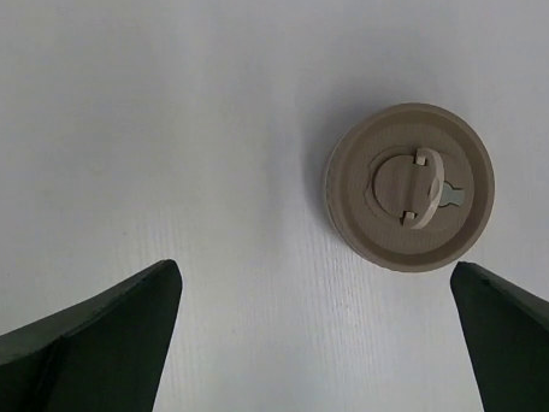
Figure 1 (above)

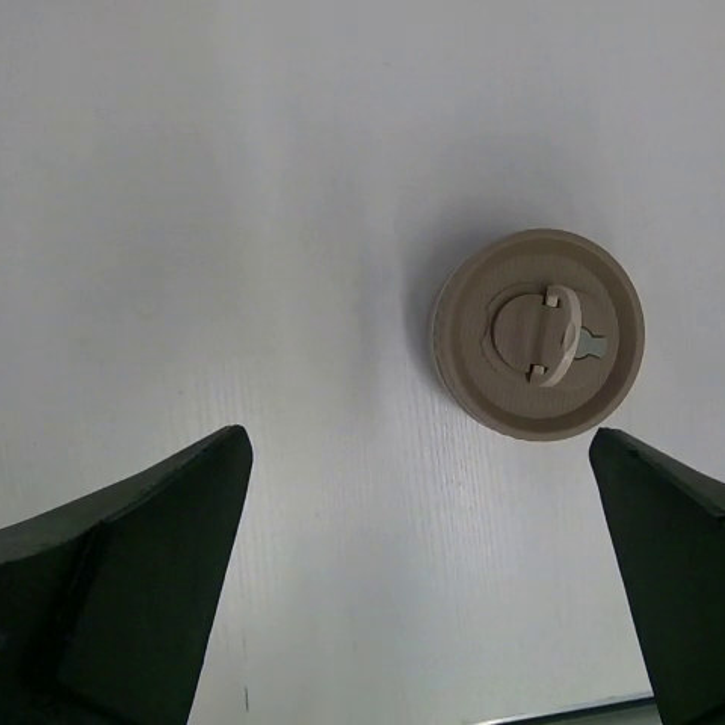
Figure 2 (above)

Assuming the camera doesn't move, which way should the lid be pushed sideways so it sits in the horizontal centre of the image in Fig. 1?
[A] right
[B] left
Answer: B
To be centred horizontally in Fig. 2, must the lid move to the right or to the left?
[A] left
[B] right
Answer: A
